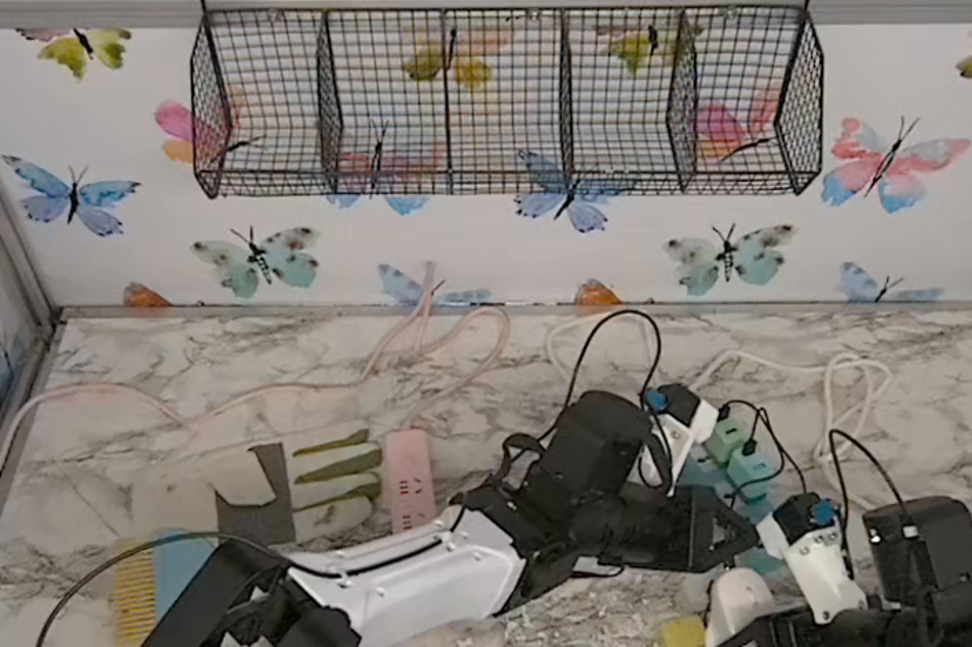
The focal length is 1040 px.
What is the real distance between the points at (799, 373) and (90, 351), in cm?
81.5
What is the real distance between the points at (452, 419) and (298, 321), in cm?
24.1
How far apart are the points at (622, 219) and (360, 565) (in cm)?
71.7
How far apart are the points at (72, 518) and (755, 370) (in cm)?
75.1
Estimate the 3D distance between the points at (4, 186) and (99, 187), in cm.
10.0
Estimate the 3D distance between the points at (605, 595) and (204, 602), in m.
0.533
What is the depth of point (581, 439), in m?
0.710
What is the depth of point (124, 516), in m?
1.050
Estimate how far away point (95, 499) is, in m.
1.070
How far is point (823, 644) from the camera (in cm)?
73.6
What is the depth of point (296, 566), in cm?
55.9
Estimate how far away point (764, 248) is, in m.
1.216
